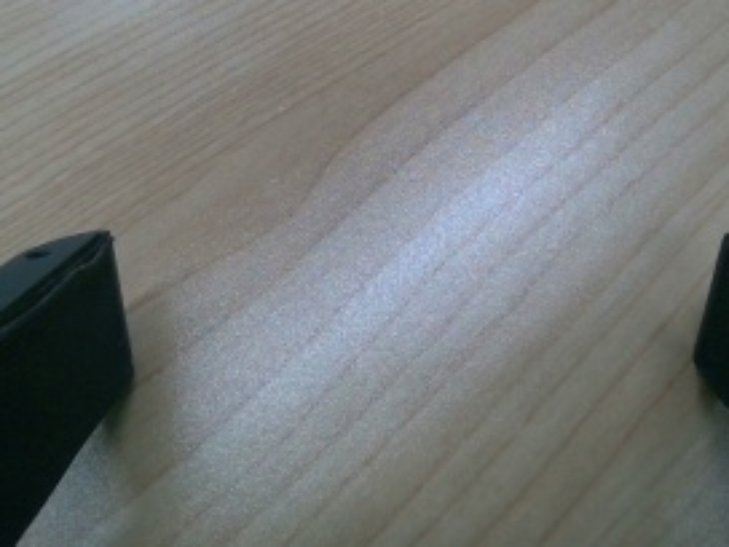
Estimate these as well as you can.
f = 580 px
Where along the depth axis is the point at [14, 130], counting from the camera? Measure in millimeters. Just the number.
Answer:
114
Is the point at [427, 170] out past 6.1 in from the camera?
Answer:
nope
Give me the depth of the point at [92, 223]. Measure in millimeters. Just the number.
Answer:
107
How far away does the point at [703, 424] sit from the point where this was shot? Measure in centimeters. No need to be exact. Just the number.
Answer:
9
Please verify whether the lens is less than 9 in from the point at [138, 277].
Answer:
yep
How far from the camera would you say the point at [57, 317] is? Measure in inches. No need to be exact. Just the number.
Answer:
3
